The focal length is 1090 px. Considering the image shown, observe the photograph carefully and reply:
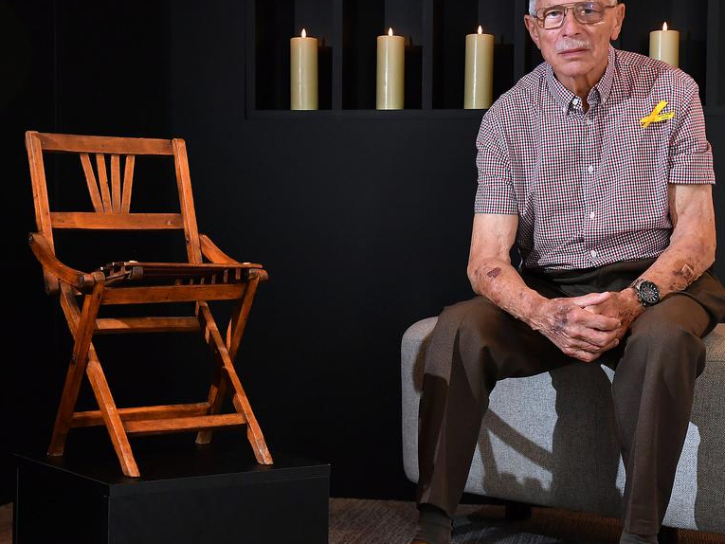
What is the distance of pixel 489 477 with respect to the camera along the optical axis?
236cm

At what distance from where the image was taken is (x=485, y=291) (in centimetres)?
223

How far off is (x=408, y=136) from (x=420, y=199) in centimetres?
18

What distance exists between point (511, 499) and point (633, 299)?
541 mm

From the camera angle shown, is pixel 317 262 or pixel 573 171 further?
pixel 317 262

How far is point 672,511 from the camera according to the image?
2.11m

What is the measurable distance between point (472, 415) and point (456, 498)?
16 centimetres

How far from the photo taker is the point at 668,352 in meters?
1.92

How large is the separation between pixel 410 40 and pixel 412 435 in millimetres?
1251

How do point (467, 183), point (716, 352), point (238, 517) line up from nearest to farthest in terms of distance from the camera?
point (238, 517)
point (716, 352)
point (467, 183)

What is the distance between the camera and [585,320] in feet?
6.64

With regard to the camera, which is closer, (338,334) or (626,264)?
(626,264)

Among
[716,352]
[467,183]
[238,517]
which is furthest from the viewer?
[467,183]

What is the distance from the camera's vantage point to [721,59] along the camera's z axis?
2969 mm

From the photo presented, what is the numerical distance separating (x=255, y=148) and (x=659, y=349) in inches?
57.7

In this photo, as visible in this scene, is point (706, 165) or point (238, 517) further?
point (706, 165)

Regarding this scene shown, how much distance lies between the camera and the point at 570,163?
2318 mm

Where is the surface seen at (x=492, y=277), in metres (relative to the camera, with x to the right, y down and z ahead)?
(0.26, 0.01, 2.23)

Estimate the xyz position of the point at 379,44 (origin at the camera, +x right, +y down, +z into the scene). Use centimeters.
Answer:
(5, -62, 296)

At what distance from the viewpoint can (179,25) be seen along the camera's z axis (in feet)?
10.1

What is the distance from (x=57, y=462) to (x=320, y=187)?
1.42 metres

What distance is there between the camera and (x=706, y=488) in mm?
2073

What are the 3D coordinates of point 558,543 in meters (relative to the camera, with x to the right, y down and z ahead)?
(0.45, 0.63, 2.52)
